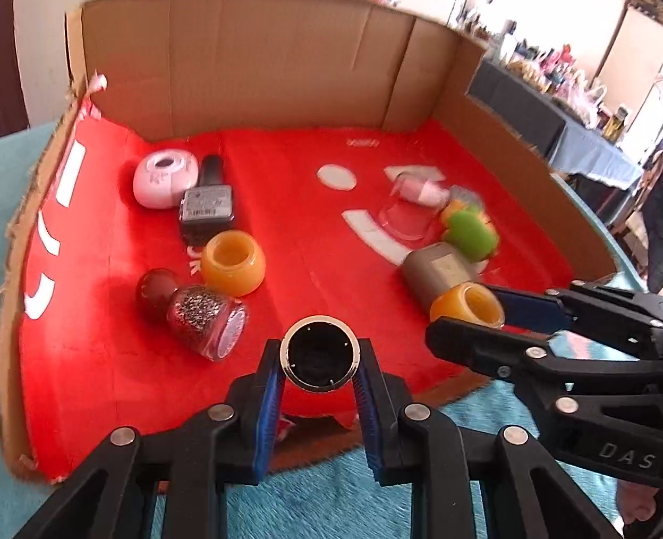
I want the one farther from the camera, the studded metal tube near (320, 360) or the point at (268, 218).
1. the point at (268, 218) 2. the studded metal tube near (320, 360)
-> 1
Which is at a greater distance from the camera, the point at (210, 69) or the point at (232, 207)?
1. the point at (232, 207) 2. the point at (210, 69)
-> 2
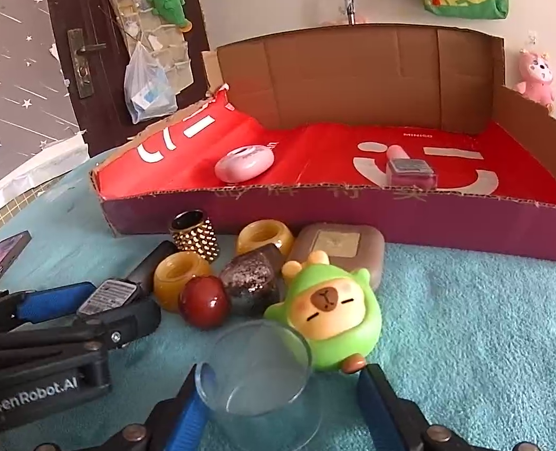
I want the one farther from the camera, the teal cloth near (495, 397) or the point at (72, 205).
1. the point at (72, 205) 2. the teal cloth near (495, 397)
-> 1
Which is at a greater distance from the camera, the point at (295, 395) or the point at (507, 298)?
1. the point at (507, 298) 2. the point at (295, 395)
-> 1
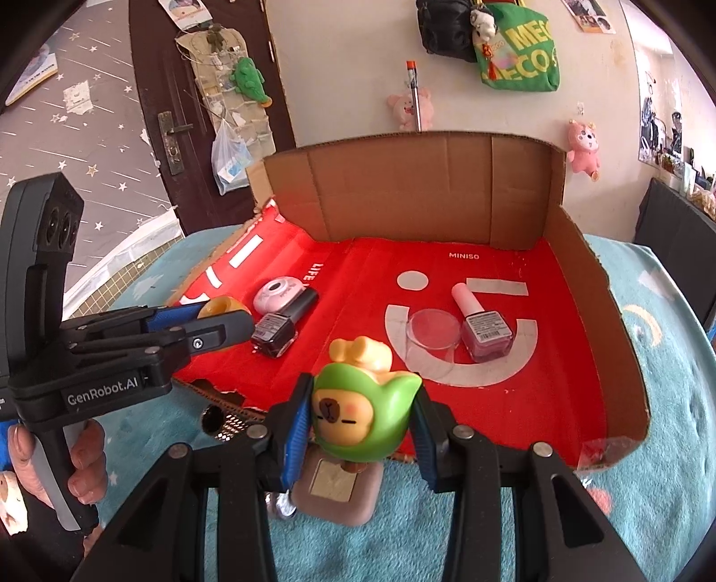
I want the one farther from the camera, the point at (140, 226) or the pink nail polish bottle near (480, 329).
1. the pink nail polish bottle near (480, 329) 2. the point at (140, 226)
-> 2
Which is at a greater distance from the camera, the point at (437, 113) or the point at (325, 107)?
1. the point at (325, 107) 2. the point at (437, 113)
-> 1
